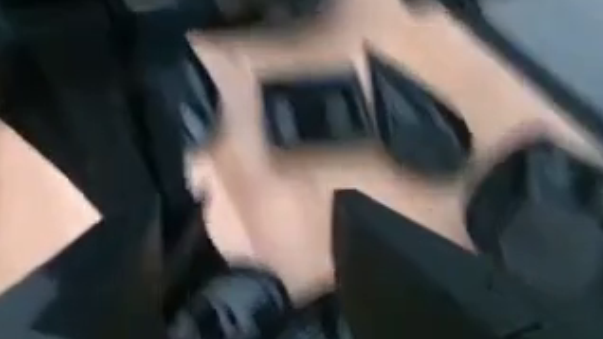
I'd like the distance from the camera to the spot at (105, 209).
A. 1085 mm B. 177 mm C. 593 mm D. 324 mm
B

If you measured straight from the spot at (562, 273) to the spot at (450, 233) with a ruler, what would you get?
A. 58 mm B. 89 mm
A

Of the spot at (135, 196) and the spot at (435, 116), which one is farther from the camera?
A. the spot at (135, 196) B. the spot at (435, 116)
B

